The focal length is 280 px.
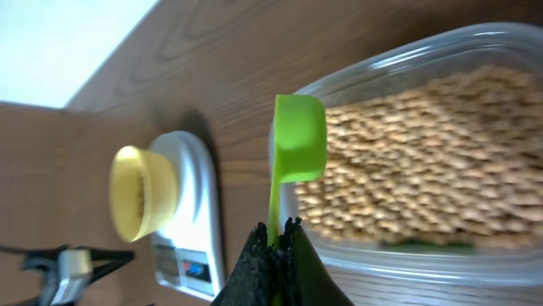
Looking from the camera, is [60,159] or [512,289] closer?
[512,289]

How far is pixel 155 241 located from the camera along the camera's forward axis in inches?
16.53

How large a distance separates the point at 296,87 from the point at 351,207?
0.145 metres

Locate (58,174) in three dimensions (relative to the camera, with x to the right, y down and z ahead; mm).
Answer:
(-719, 80, 934)

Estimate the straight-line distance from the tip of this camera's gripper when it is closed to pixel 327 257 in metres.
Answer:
0.089

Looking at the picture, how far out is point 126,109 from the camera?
569mm

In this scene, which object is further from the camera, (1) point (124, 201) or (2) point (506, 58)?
(1) point (124, 201)

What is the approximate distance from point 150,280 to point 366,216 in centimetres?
43.8

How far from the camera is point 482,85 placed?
0.475ft

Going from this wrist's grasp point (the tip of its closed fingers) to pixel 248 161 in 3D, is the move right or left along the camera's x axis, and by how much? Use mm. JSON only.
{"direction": "left", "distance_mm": 24}

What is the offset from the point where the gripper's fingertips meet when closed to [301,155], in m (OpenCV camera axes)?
(0.014, -0.033, 0.019)

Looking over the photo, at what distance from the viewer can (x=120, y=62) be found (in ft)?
2.000

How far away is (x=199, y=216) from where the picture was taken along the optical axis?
34.3 centimetres

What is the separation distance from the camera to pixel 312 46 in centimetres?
26.9

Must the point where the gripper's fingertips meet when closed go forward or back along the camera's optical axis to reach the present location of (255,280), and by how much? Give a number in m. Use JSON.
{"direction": "back", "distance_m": 0.030}

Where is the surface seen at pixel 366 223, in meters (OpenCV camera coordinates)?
(0.061, 0.045, 0.172)

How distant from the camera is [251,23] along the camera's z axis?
1.078 ft

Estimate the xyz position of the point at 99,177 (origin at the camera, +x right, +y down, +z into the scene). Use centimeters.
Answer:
(-40.9, 6.2, 66.2)

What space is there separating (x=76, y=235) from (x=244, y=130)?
0.723 meters

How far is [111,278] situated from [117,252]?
0.809 ft

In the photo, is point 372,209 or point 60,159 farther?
point 60,159

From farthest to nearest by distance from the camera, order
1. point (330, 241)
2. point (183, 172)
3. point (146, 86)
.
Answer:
point (146, 86), point (183, 172), point (330, 241)

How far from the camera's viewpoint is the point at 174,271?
1.278 ft

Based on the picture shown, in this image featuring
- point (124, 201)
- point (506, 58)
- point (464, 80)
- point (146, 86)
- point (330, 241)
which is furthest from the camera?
point (146, 86)

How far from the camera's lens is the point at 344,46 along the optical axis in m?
0.247

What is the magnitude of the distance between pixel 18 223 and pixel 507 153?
116.0 cm

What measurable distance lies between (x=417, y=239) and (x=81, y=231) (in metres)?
0.857
